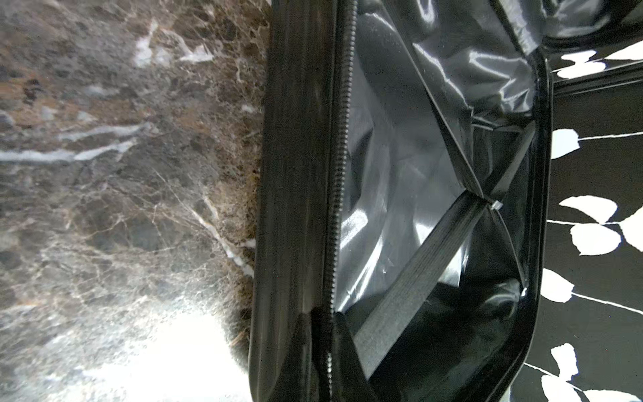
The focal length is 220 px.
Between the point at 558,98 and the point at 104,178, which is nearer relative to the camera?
the point at 104,178

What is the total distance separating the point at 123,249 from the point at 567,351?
958 mm

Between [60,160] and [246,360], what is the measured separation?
162 millimetres

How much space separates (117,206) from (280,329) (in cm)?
10.7

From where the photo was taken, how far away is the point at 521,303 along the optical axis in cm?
29.8

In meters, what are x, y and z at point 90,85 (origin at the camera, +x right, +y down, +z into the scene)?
(-0.114, -0.052, 0.113)

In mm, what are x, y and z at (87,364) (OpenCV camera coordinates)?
(-120, 83, 118)

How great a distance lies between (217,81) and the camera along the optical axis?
0.149 meters

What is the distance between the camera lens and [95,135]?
115 mm

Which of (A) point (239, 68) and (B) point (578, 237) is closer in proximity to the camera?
(A) point (239, 68)

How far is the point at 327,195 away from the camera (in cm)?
8.5

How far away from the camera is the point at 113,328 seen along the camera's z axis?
0.404 feet

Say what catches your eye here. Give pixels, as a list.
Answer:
- zipper track (342, 139)

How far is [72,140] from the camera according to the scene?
11.1 cm

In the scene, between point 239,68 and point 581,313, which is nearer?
point 239,68

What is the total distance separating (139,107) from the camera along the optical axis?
0.411 feet

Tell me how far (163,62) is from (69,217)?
0.301ft

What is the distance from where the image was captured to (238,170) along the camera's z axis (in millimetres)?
160
